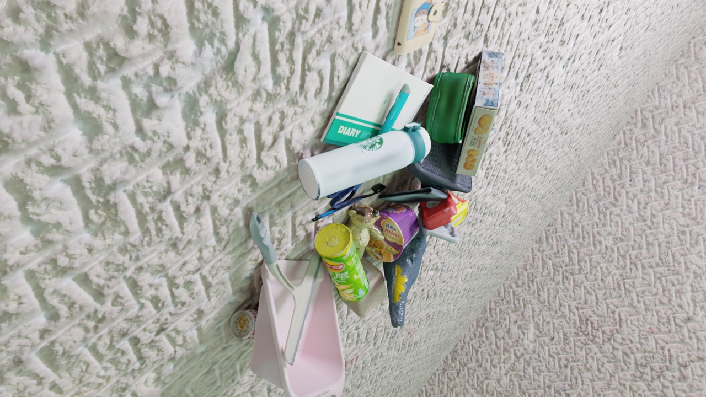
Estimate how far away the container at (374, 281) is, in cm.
116.7
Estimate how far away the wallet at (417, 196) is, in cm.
106.4
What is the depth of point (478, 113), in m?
0.99
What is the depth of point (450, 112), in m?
0.91
